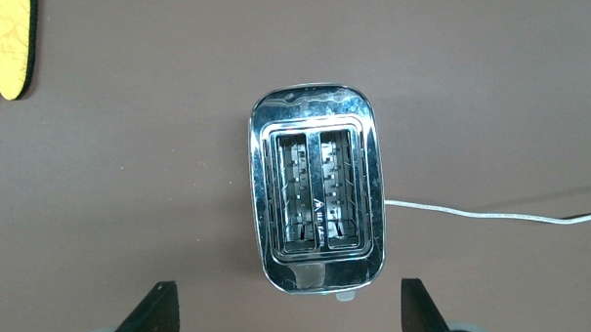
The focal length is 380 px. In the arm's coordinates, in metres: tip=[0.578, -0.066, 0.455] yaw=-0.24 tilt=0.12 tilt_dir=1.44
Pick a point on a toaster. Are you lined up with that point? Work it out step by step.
Toaster: pixel (315, 186)
Going straight down, the gripper lands at: (307, 196)
Error right in the picture ≈ 0.010 m
Error up in the picture ≈ 0.015 m
Picture right, in the arm's axes = (cos(yaw), sin(yaw)) = (cos(-0.24), sin(-0.24)) = (0.971, -0.238)
Picture up, in the arm's axes = (-sin(yaw), cos(yaw)) = (0.238, 0.971)
Move = error right * picture right + error up * picture up = 0.010 * (0.971, -0.238) + 0.015 * (0.238, 0.971) = (0.013, 0.012) m
Target = tip + move = (0.578, -0.066) + (0.013, 0.012) = (0.591, -0.054) m
Length of the move = sqrt(0.013^2 + 0.012^2) = 0.018 m
Lined up (within 0.02 m)? 0.018 < 0.02, so yes
